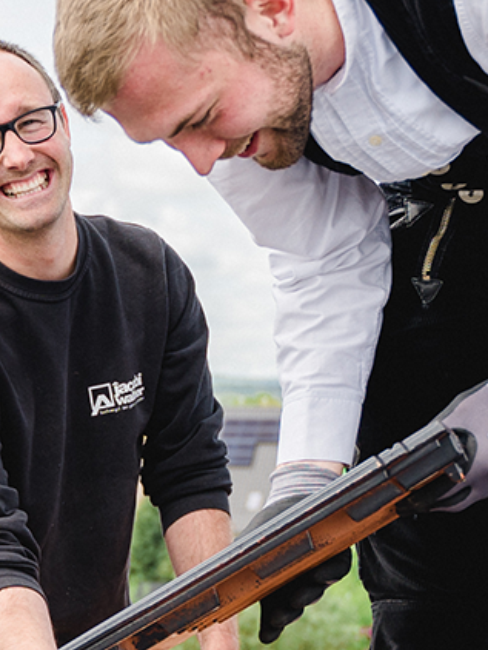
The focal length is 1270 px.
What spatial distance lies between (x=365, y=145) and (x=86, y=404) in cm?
96

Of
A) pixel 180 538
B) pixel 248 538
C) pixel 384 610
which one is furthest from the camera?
pixel 180 538

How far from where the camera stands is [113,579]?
257cm

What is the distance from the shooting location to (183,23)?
5.23ft

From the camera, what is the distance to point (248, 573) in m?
1.49

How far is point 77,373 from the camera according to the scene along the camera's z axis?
249 cm

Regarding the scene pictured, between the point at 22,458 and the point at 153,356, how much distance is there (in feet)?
1.24

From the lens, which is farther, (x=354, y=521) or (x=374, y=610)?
(x=374, y=610)

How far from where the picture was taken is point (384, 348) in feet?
6.93

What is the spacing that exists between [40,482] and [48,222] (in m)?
0.49

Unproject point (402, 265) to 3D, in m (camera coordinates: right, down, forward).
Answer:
(0.26, -0.10, 2.07)

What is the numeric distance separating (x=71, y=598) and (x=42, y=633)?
46cm

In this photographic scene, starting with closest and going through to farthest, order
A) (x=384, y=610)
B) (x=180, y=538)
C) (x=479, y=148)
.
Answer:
(x=479, y=148), (x=384, y=610), (x=180, y=538)

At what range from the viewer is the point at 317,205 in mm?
2022

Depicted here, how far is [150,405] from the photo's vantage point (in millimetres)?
2637

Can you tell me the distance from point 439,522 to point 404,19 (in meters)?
0.85

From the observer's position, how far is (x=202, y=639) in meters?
2.41

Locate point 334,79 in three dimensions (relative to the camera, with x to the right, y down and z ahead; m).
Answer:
(0.12, -0.32, 1.71)

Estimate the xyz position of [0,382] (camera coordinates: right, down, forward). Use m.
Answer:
(-0.45, 0.11, 2.37)

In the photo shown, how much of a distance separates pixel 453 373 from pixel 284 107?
22.8 inches

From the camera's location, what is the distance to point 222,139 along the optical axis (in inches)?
67.1

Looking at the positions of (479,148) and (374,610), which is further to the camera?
(374,610)

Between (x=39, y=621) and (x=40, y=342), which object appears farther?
(x=40, y=342)
